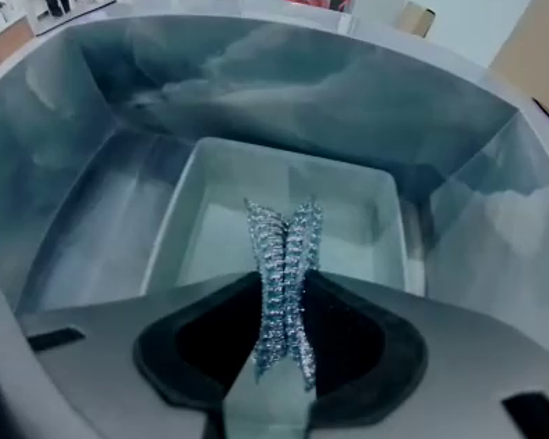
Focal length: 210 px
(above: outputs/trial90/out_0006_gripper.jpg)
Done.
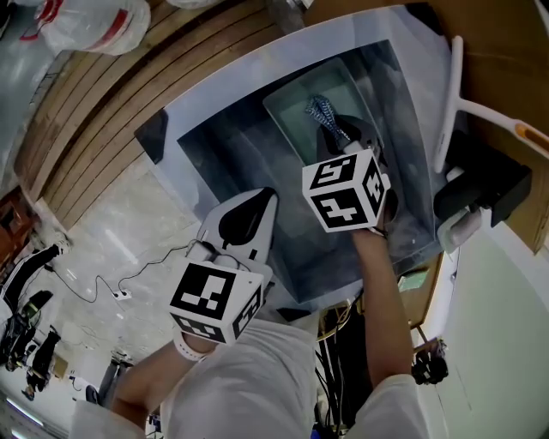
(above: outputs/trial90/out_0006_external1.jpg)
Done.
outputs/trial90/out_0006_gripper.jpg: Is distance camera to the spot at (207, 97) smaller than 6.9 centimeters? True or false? False.
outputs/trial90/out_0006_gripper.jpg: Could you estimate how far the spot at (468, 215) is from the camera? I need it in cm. 12.1 centimeters.
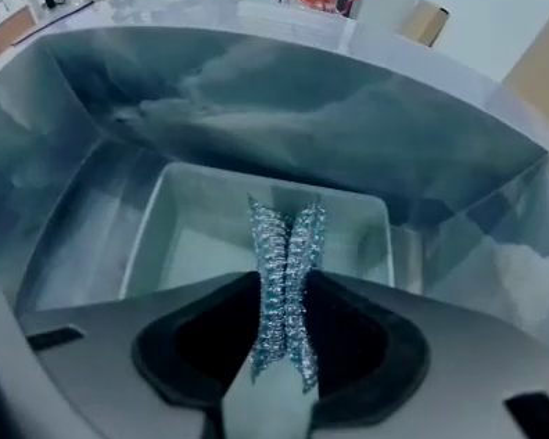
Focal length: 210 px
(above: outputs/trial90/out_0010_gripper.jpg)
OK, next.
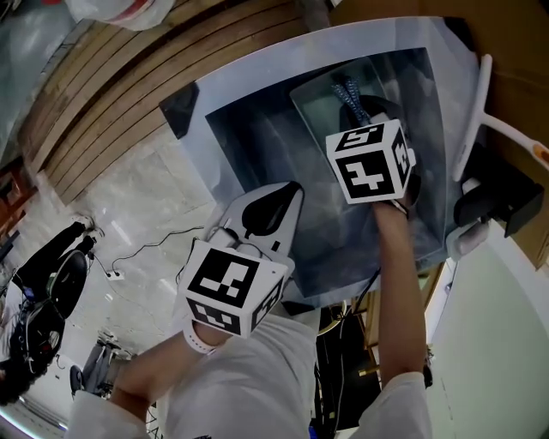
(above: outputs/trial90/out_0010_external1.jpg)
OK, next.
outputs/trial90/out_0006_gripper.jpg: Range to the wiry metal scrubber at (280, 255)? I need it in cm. 10.9 centimeters.
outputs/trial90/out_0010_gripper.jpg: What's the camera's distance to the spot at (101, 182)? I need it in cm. 16.3 centimeters.
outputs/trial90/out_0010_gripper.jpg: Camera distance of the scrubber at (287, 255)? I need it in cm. 11.0 centimeters.
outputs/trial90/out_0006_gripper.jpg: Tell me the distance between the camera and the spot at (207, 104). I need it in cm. 13.8 centimeters.
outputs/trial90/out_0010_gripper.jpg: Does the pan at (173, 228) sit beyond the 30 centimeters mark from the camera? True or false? False.
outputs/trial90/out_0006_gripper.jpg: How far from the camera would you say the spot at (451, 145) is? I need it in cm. 11.5 centimeters.
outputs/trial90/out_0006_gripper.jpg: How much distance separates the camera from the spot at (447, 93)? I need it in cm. 8.2 centimeters.
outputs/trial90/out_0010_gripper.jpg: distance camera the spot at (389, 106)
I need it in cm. 7.3 centimeters.
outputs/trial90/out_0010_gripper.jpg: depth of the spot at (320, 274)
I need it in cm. 10.2 centimeters.
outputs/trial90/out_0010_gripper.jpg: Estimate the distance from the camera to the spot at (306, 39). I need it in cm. 6.0 centimeters.
